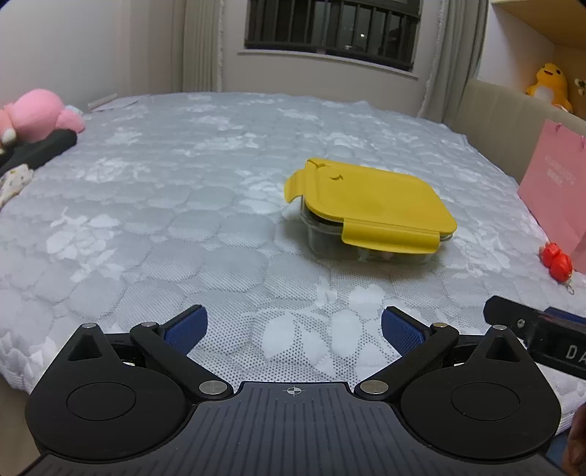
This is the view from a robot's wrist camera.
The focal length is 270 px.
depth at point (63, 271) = 255 mm
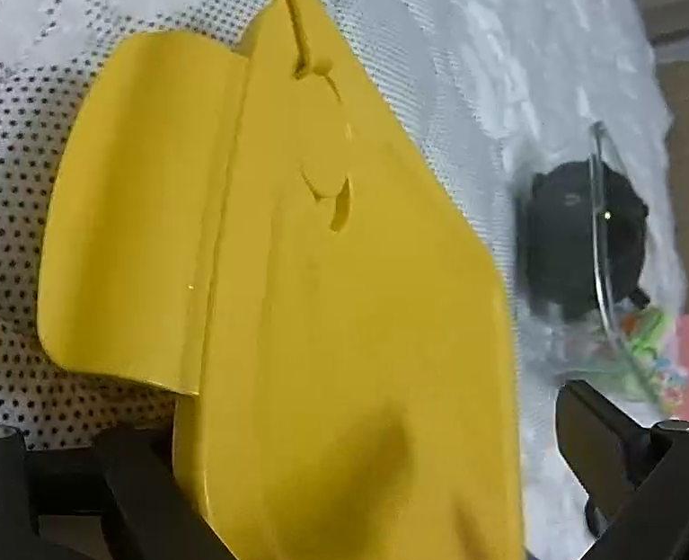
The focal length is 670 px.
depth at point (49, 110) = 123 mm
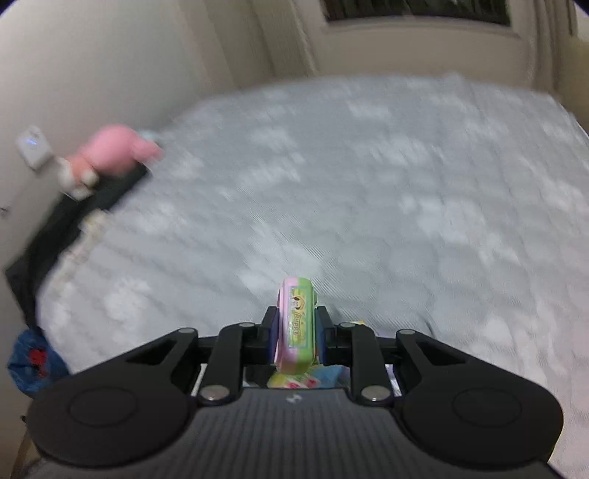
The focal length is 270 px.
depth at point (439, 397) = 51 mm
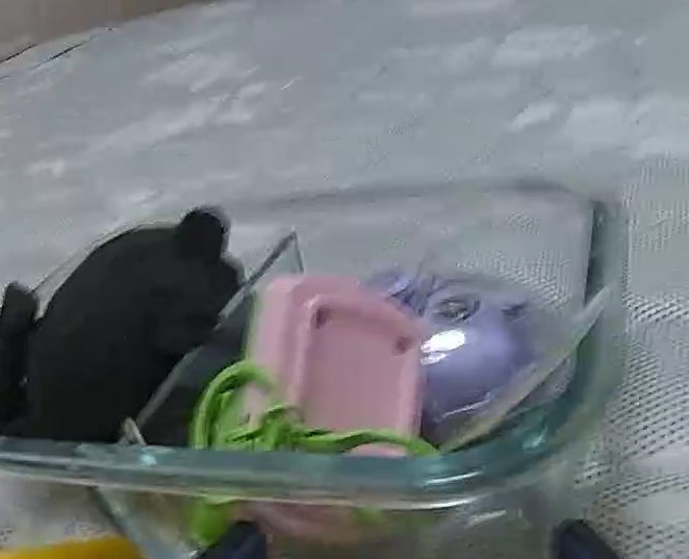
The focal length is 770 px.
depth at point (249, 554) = 115 mm
